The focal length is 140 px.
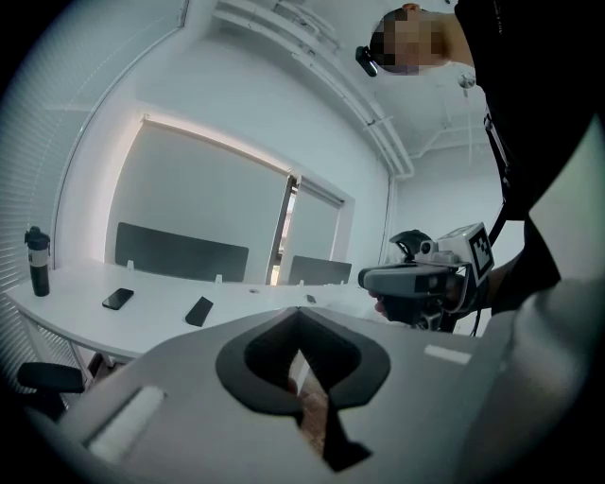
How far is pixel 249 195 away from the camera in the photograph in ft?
3.583

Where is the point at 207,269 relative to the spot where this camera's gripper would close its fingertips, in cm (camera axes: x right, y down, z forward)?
(-57.0, 13.0, 66.0)

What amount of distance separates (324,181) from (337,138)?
0.664m

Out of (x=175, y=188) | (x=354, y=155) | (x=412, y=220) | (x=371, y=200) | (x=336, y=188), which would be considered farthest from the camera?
(x=412, y=220)

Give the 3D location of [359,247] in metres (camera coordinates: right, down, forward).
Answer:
(0.813, 0.102, 1.866)

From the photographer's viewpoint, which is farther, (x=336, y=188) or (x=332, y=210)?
(x=332, y=210)

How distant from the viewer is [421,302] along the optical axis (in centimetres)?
16.0

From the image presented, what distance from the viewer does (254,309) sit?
2.037 feet

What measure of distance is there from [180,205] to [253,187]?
0.574 m

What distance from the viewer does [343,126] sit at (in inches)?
62.24

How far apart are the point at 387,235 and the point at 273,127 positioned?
8.200ft

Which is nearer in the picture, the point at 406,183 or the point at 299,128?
the point at 299,128

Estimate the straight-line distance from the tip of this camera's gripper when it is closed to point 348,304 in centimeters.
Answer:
93.4

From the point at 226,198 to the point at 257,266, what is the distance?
0.605m

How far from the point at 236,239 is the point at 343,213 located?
1358mm

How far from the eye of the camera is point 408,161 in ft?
6.738

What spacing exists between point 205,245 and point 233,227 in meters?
0.312

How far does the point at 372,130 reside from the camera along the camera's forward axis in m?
1.671

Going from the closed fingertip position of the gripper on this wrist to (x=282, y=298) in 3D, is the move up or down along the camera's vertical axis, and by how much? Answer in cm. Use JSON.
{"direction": "down", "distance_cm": 30.2}

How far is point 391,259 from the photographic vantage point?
2.422 metres

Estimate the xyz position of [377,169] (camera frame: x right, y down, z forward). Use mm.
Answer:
(1380, -1252, 2216)

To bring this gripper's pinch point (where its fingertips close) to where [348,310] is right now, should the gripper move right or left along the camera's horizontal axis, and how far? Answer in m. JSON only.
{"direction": "right", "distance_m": 0.290}

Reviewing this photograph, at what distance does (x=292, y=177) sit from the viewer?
1397 mm

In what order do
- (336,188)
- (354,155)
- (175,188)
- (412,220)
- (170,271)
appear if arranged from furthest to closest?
(412,220) > (354,155) > (336,188) > (175,188) > (170,271)

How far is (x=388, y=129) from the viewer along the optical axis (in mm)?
1542

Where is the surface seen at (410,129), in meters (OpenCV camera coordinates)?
(2.099, -2.109, 1.894)

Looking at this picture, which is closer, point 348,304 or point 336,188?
point 348,304
